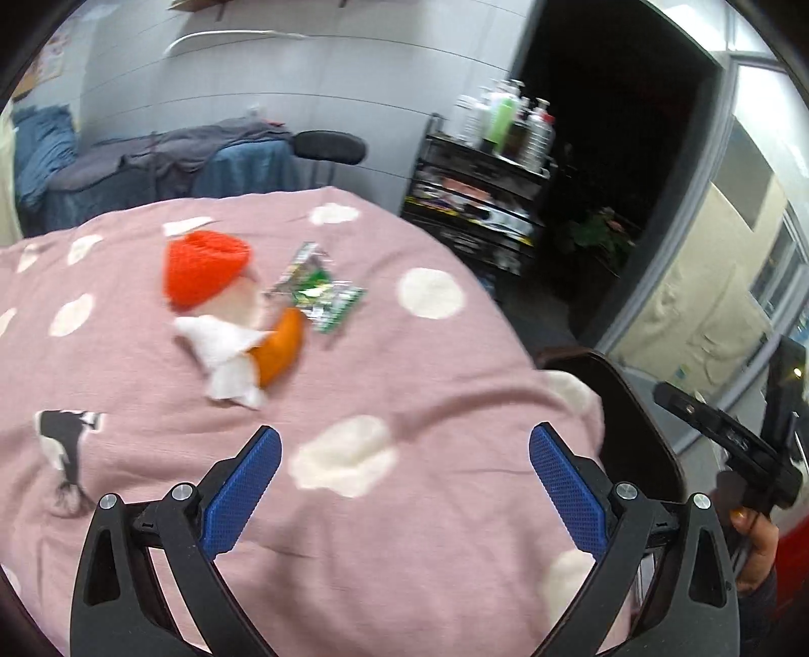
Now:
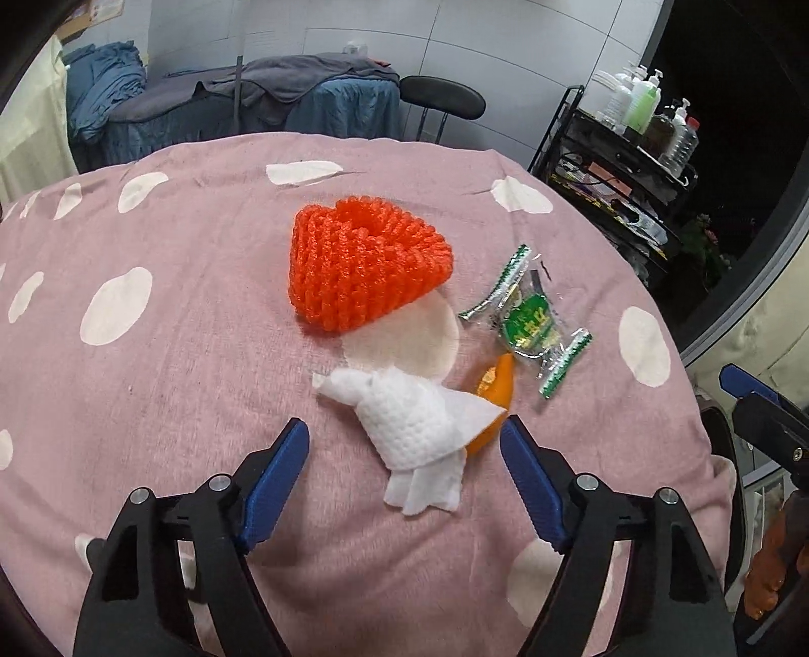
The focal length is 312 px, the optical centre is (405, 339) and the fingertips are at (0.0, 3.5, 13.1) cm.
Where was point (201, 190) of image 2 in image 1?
[124, 244]
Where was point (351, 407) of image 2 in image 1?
[184, 337]
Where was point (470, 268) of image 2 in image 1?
[275, 265]
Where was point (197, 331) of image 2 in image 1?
[117, 319]
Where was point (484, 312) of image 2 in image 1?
[277, 287]
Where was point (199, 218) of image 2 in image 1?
[122, 261]
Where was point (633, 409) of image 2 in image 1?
[412, 336]
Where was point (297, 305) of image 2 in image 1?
[166, 293]
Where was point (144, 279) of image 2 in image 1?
[87, 300]
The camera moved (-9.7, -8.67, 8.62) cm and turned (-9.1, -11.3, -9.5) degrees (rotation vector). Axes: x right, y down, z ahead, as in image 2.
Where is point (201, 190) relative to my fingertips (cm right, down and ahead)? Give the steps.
Match in image 1: (124, 244)
Lens distortion: too large to triangulate
Depth by eye: about 21.1 cm
Right of the camera: about -18.3 cm
Down from the camera: about -13.4 cm
From the fingertips = (right, down, depth) - fingertips = (-18.3, -13.4, 21.1) - (0.0, 3.5, 13.1) = (-18.3, -16.9, 8.0) cm
Between the fingers? no
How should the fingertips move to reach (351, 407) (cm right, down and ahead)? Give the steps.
Match in image 1: (184, 337)
Lens distortion: large, but it has little effect on this depth
With the camera's turn undone = (184, 337) rotated by (9.1, 11.3, 9.5) degrees = (269, 261)
Disparity in y = 261 - 407 = -146 px
Pixels from centre = 261 - 339 = -78 px
Depth = (focal length * move down - pixels from centre * move ahead) / disparity = (312 * (-8.67) - (-78) * 8.62) / (-146) = (-2705.04 - (-672.36)) / (-146) = -2032.68 / (-146) = 13.9 cm
Right of the camera = (x - centre x) * depth / focal length = (351 - 405) * 13.9 / 312 = -2.4 cm
Down from the camera = (y - centre y) * depth / focal length = (407 - 339) * 13.9 / 312 = 3.0 cm
From the fingertips = (right, down, depth) - fingertips = (-2.4, 3.0, 13.9) - (0.0, 3.5, 13.1) = (-2.4, -0.5, 0.8) cm
Between the fingers? maybe
